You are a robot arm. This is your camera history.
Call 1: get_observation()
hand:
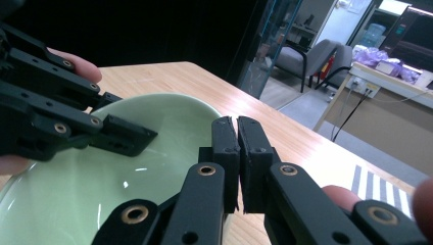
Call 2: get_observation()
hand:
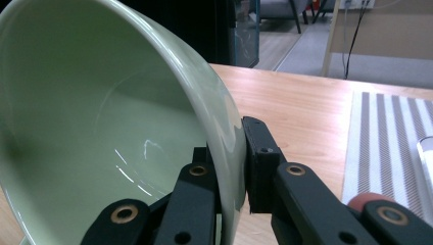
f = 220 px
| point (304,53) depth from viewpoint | 2.33 meters. |
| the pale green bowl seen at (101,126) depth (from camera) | 0.12 meters. |
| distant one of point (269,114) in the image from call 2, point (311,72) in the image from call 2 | Point (311,72) in the image from call 2. |
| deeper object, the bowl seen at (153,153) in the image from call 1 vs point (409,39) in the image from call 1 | Point (409,39) in the image from call 1. |
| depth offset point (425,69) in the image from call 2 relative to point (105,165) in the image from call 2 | 1.62 meters. |
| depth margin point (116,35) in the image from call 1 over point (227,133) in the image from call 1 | 0.92 meters. |
